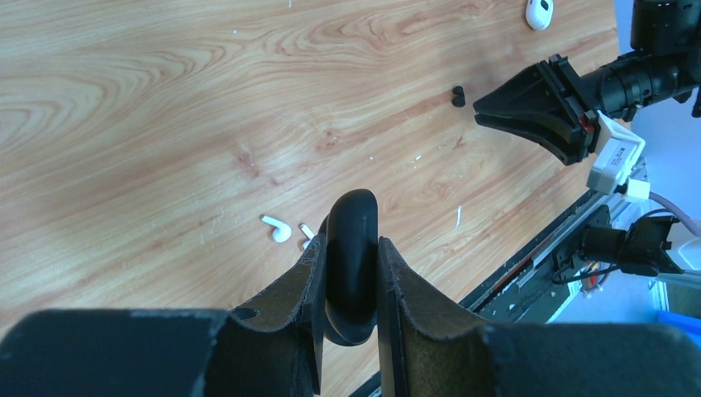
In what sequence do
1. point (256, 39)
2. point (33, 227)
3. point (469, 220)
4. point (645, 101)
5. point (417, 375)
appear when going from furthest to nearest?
point (469, 220), point (645, 101), point (256, 39), point (33, 227), point (417, 375)

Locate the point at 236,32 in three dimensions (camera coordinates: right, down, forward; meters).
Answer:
(-0.108, -0.153, 0.321)

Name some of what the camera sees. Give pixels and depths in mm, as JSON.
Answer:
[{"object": "black charging case", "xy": [351, 215], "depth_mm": 149}]

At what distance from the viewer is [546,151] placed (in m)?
0.589

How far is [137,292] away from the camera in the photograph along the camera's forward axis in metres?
0.290

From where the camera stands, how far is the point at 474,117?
451 millimetres

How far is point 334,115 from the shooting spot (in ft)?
1.239

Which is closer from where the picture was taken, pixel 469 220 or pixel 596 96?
pixel 596 96

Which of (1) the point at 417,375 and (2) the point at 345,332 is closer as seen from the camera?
(1) the point at 417,375

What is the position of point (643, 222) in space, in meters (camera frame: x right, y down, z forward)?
(0.465, 0.034, 0.572)

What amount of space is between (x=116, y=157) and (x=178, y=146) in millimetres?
46

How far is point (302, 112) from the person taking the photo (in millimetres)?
359

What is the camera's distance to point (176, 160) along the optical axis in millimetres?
301

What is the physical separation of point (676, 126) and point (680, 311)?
1.580 ft

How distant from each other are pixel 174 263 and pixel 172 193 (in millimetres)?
60

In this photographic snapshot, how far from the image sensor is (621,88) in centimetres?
35.9

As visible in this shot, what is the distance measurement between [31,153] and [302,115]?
0.213 m

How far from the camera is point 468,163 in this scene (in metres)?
0.491
